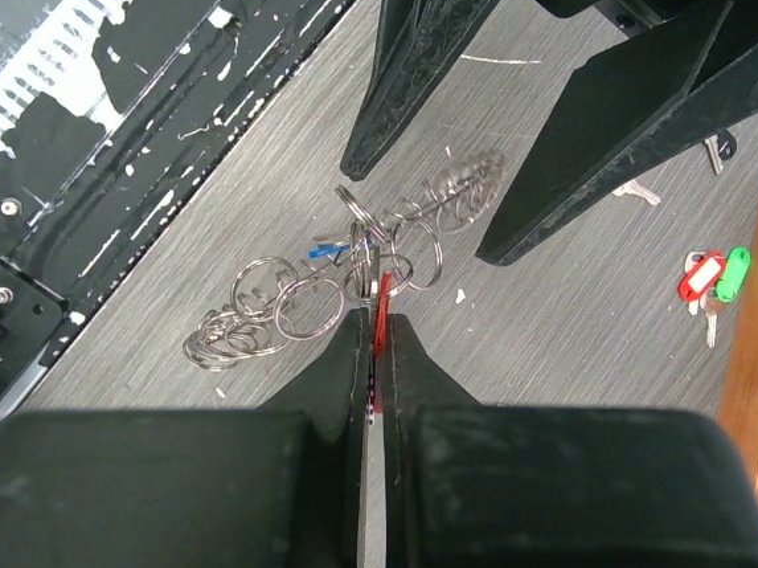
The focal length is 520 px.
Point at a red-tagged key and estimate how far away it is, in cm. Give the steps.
Position in the image: (701, 278)
Edges: (683, 298), (722, 255)
Apparent span = √((722 − 683)² + (298 − 255)²) = 58 px
Physical span ≈ 4.8 cm
Depth = focal length × physical span ÷ apparent span = 520 × 4.8 ÷ 58 = 43.0 cm
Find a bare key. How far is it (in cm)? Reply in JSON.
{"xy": [654, 201], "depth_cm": 41.4}
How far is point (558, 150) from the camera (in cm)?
14.5
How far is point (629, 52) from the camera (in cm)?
13.9
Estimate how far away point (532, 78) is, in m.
0.384
